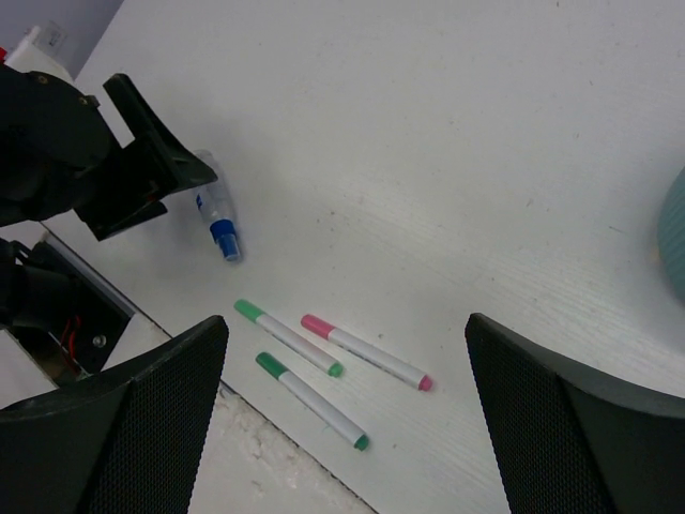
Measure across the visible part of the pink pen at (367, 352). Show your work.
Actual span ≈ 12.3 cm
Opposite edges: (302, 319), (431, 386)
Span in the image = √((431 − 302)² + (386 − 319)²) = 145 px
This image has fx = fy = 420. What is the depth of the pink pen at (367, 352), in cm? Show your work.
Depth = focal length × actual span / span in the image = 420 × 12.3 / 145 = 35.6 cm
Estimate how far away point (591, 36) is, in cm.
34.4
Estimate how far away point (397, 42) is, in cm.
41.2
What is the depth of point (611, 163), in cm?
31.6
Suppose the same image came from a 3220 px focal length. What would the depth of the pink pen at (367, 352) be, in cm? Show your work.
Depth = focal length × actual span / span in the image = 3220 × 12.3 / 145 = 273.1 cm
